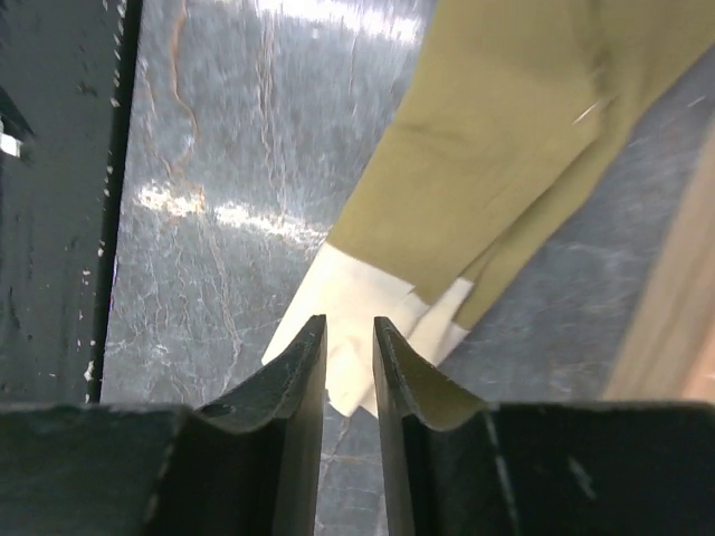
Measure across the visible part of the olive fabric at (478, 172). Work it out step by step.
Physical span ≈ 8.7 cm
Endpoints: (399, 108), (552, 232)
Span in the image = √((552 − 399)² + (232 − 108)²) = 197 px
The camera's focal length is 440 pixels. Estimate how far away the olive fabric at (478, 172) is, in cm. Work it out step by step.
Distance = focal length × physical span ÷ span in the image = 440 × 8.7 ÷ 197 = 19.4 cm
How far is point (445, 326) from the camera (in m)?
0.210
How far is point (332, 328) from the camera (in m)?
0.217
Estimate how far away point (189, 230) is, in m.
0.224
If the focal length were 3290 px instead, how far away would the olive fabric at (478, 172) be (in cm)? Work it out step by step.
Distance = focal length × physical span ÷ span in the image = 3290 × 8.7 ÷ 197 = 145.3 cm
